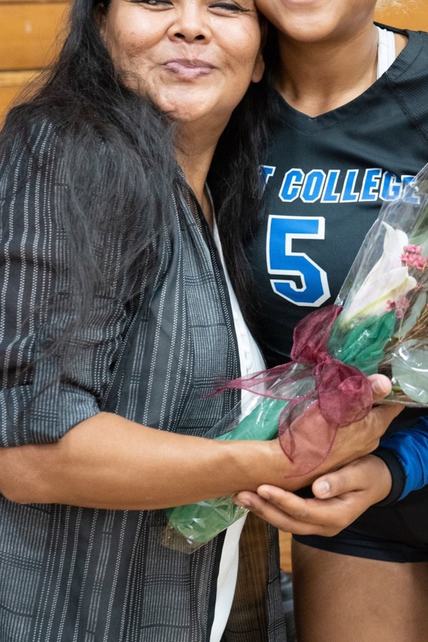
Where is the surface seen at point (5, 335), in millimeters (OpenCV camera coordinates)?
(-197, 14, 943)

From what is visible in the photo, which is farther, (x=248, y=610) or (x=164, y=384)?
(x=248, y=610)

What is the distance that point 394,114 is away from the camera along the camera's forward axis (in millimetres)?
1224

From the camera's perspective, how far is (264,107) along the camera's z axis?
129 cm

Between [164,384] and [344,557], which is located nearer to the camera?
[164,384]

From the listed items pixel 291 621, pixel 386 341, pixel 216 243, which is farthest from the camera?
pixel 291 621

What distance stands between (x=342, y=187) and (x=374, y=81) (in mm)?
153

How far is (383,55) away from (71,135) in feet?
1.56

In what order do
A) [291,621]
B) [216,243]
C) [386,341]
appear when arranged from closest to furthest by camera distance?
[386,341] → [216,243] → [291,621]

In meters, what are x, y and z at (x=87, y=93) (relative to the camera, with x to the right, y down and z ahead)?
(-0.14, -0.25, 1.08)

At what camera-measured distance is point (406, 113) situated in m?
1.21

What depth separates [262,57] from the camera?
1298 millimetres

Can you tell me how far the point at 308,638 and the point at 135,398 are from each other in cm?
52

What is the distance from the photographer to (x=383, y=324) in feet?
3.15

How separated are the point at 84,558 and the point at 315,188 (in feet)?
1.72

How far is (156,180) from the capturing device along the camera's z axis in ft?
3.33

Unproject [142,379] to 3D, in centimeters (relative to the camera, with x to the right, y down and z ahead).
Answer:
(-7, 6, 103)

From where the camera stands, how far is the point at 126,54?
1126 mm

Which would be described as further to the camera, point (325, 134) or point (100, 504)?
point (325, 134)

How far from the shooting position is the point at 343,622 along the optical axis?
4.32 feet

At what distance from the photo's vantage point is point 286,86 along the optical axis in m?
1.31

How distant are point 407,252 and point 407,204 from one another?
86 mm

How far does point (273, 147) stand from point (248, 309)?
0.73ft
